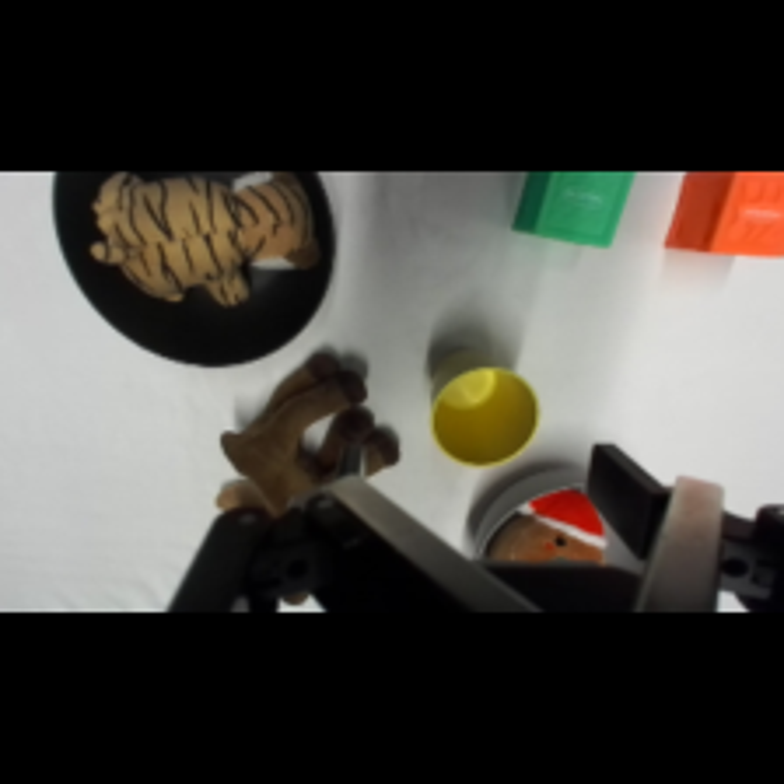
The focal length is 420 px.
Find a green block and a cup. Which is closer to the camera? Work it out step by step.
Green block: pixel (572, 204), depth: about 28.7 cm
Cup: pixel (484, 414), depth: about 37.2 cm
Depths: 28.7 < 37.2
Answer: green block
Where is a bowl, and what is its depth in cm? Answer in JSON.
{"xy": [208, 337], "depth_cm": 32.5}
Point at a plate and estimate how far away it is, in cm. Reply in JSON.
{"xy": [498, 509], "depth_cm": 40.6}
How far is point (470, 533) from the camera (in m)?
0.440
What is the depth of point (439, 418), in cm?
36.0
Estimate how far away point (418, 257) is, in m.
0.344
